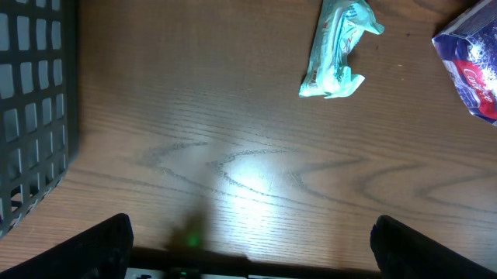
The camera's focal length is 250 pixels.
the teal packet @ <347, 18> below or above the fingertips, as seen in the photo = above
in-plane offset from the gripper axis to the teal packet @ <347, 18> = 95 mm to the right, 71 mm up
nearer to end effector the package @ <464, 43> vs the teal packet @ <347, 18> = teal packet
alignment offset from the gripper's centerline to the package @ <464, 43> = 221 mm to the right, 49 mm up
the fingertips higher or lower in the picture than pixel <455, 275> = higher
